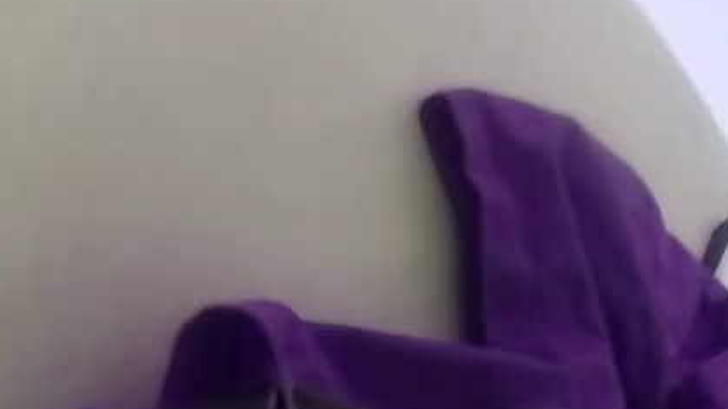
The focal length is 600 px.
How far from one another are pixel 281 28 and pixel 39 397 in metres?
0.133

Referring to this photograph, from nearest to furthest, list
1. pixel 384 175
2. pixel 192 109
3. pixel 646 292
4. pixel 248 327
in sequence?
pixel 248 327 < pixel 192 109 < pixel 384 175 < pixel 646 292

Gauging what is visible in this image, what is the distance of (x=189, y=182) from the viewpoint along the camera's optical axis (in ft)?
0.541

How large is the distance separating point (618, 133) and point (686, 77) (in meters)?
0.181

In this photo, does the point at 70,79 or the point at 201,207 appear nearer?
the point at 70,79

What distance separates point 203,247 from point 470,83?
0.141 m

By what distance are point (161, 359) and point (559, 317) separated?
15.8 cm

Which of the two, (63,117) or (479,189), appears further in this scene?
(479,189)

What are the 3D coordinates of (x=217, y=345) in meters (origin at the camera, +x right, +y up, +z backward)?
(-0.034, -0.033, -0.134)

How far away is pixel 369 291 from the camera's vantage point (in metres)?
0.209

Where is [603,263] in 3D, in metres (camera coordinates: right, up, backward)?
(0.109, -0.025, -0.257)

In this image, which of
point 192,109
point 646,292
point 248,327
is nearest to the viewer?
point 248,327

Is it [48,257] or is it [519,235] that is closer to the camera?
[48,257]

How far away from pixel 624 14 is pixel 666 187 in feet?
0.421

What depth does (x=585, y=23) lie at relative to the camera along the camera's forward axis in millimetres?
334

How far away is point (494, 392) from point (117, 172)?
4.94 inches

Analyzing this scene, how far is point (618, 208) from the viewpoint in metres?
0.264

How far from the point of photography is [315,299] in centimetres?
19.3

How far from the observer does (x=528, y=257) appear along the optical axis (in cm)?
22.5

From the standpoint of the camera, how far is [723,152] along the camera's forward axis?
1.775 feet

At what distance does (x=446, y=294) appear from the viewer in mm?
236

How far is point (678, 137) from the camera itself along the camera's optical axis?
0.438 metres

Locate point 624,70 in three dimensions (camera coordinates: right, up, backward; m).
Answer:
(0.174, 0.089, -0.367)
